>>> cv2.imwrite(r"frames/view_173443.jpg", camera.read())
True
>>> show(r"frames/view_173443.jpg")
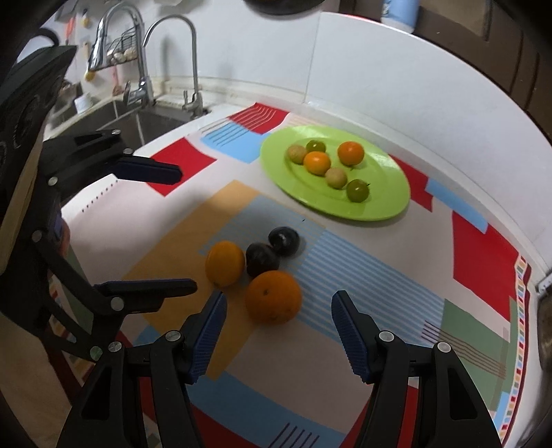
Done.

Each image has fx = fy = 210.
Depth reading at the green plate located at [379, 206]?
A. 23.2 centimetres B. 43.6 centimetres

A

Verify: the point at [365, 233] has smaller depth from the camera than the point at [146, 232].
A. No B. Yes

A

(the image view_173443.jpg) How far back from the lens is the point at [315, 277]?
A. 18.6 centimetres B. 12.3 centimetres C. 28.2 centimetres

A

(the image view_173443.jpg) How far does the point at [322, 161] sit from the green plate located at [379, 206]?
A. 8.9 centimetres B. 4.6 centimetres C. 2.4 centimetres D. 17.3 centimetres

A

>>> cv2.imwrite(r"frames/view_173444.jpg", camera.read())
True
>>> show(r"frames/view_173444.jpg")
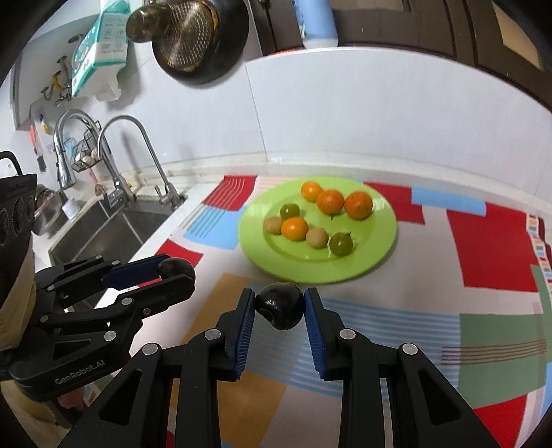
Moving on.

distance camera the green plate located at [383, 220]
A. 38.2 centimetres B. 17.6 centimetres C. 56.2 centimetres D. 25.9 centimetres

D

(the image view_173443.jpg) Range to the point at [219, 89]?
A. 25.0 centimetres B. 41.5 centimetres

B

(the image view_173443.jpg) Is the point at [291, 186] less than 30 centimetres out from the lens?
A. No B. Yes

B

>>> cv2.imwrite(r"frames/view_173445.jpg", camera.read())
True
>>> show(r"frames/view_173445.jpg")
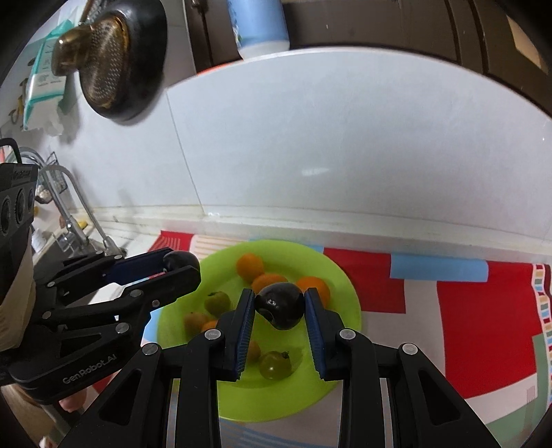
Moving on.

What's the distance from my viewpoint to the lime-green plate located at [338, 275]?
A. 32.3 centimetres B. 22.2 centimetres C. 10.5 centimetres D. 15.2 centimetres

B

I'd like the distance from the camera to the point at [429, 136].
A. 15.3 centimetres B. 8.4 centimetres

A

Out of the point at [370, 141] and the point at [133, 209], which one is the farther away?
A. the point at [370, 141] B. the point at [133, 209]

B

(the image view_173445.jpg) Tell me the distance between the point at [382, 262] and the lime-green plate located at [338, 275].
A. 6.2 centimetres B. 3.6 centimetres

A

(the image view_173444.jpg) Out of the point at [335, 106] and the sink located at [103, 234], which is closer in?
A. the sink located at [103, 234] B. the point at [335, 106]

B

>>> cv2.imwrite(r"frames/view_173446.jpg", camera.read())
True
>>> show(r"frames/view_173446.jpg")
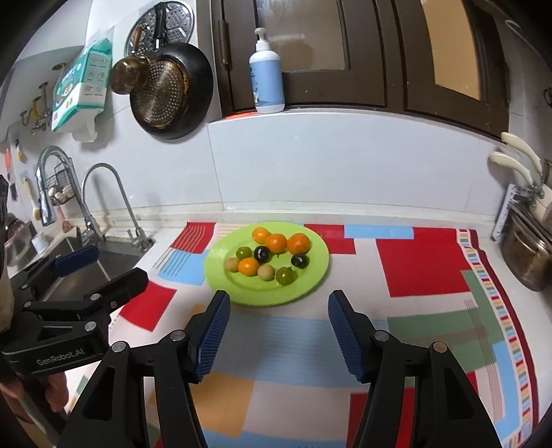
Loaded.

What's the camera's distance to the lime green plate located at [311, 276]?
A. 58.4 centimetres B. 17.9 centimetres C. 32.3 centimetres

C

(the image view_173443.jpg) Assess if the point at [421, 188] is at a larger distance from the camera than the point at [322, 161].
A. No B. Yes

B

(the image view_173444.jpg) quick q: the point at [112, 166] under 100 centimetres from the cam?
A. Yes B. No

A

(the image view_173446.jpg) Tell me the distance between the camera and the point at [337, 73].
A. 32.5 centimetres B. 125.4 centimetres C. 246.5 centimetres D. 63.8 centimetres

A

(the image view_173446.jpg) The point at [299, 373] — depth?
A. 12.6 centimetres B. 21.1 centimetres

B

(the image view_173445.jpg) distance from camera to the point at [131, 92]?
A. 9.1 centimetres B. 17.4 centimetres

B

